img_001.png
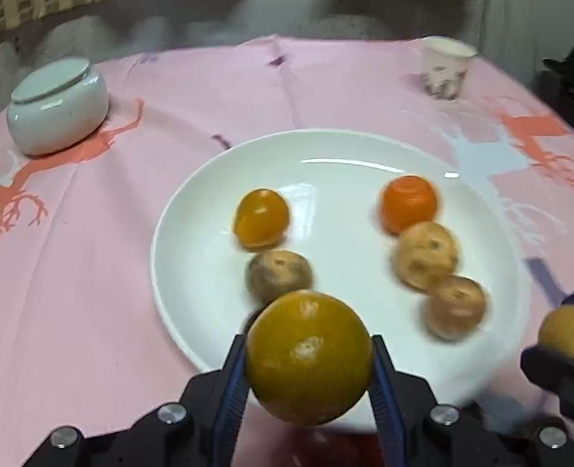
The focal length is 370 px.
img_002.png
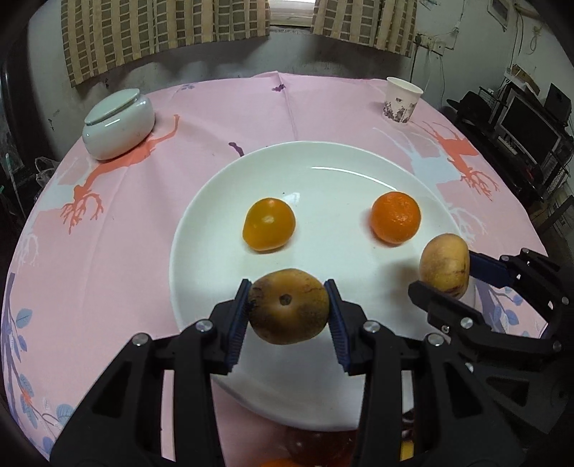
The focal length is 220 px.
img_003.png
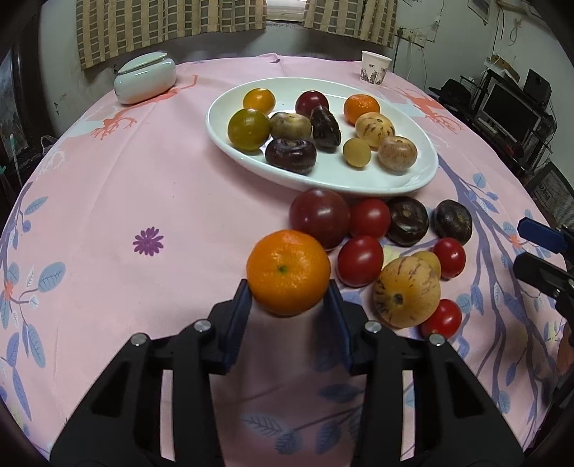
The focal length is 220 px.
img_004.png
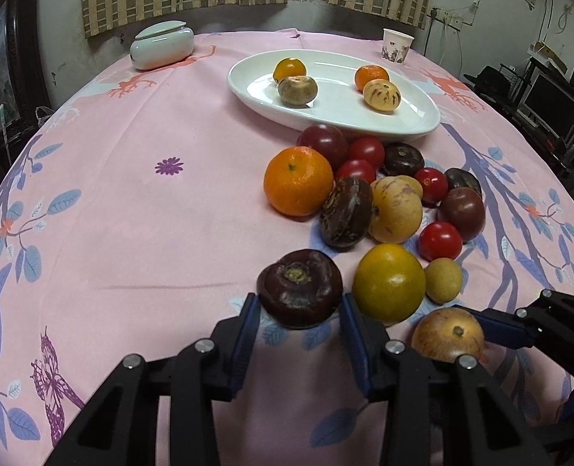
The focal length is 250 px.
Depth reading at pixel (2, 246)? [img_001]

264mm

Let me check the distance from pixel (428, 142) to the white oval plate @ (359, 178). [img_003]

117mm

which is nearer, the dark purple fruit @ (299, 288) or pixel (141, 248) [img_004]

the dark purple fruit @ (299, 288)

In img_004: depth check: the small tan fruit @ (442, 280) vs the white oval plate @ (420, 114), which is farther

the white oval plate

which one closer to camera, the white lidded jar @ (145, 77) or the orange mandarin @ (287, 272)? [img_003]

the orange mandarin

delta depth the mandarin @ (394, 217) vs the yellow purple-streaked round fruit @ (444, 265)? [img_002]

63mm

